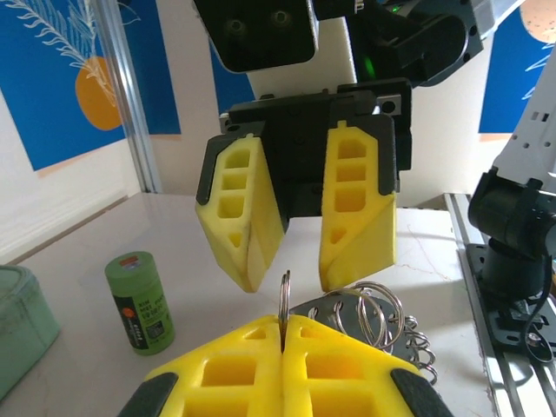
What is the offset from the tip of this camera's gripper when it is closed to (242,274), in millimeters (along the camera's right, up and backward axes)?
(-14, 12, -25)

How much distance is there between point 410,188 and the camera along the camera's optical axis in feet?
2.36

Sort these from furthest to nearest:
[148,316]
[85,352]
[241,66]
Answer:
[85,352], [148,316], [241,66]

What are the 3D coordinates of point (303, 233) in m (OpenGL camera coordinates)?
(0.044, -0.044, -0.596)

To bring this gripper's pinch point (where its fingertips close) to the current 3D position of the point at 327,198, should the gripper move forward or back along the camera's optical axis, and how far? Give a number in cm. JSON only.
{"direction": "forward", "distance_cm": 2.9}

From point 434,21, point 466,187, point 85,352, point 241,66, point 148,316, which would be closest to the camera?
point 241,66

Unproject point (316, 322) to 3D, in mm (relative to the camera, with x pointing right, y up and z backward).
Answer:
(9, -29, -85)

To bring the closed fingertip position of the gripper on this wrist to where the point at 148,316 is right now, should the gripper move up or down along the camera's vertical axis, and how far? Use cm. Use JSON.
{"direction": "down", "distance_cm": 8.0}

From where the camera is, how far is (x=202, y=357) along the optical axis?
0.07 meters

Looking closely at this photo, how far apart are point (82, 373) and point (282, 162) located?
0.34 metres

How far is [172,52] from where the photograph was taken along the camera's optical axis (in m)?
0.77

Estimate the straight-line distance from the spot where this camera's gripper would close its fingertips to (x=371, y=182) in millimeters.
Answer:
61

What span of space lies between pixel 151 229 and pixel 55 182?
22.5cm

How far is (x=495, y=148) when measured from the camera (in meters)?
0.64

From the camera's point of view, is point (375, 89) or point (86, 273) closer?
point (375, 89)

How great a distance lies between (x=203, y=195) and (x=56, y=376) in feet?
1.17

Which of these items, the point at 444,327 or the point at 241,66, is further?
the point at 444,327

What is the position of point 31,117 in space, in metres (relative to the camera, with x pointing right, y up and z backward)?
(-0.463, 0.169, -0.633)

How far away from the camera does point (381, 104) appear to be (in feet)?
0.53

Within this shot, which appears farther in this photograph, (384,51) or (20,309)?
(20,309)

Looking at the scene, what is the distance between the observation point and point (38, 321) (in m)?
0.38

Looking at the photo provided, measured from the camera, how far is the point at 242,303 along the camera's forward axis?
17.47 inches

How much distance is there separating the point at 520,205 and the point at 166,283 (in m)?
0.45

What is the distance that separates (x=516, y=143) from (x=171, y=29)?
2.321ft

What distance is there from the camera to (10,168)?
60.4 cm

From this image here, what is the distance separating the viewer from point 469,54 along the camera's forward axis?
243 mm

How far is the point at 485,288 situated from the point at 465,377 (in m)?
0.14
